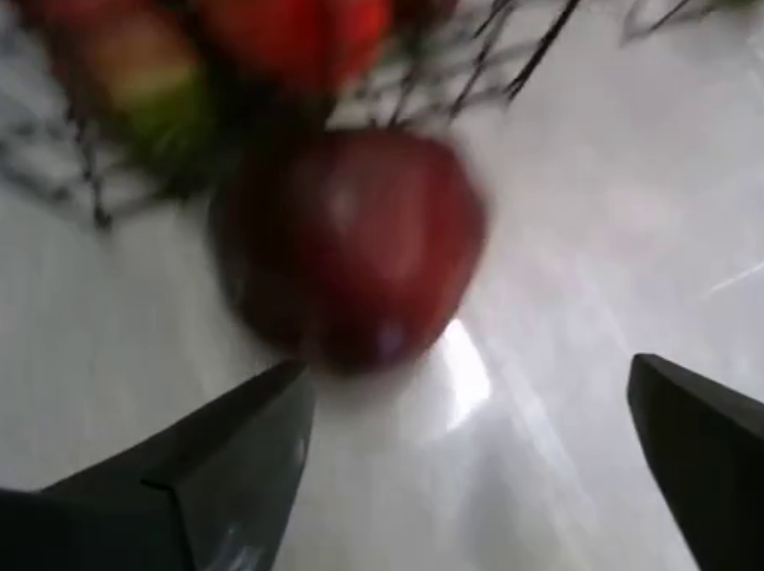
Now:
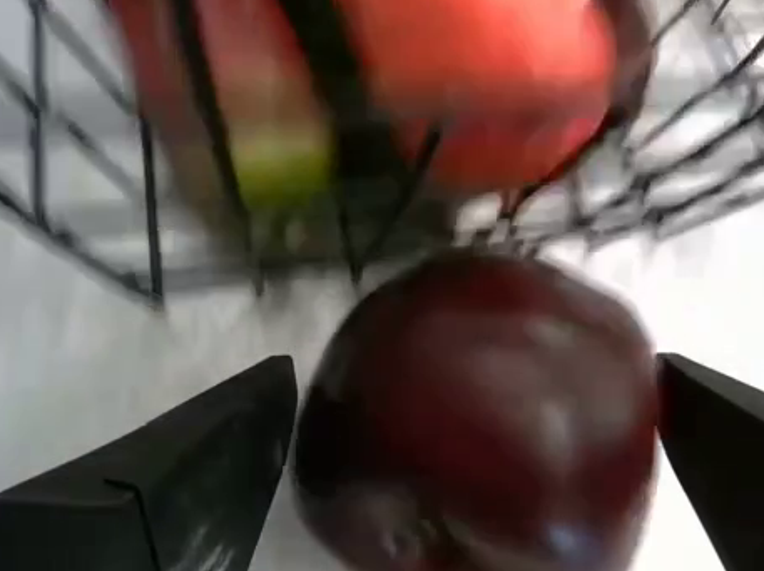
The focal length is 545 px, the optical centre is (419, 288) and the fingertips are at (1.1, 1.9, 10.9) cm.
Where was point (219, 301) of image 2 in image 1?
[156, 222]
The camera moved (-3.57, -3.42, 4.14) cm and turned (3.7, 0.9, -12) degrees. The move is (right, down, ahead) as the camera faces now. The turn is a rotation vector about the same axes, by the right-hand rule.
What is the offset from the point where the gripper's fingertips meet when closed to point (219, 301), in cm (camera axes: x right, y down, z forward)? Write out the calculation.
Same point in image 1: (156, 222)
Lens distortion: small
Without the rotation = (156, 222) rotated by (-3.7, -0.9, 12) degrees = (164, 203)
Disparity in y = 203 - 301 = -98 px
Pixels from centre = 203 - 288 = -85 px
Depth = (focal length * move down - pixels from centre * move ahead) / disparity = (545 * (-3.42) - (-85) * 4.14) / (-98) = (-1863.9 - (-351.9)) / (-98) = -1512 / (-98) = 15.4 cm
Right of the camera = (x - centre x) * depth / focal length = (219 - 419) * 15.4 / 545 = -5.7 cm
Down from the camera = (y - centre y) * depth / focal length = (301 - 288) * 15.4 / 545 = 0.4 cm
Offset = (right, down, depth) - fingertips = (-5.7, 0.4, 15.4) - (1.1, 1.9, 10.9) = (-6.8, -1.5, 4.5) cm
Between the fingers? no
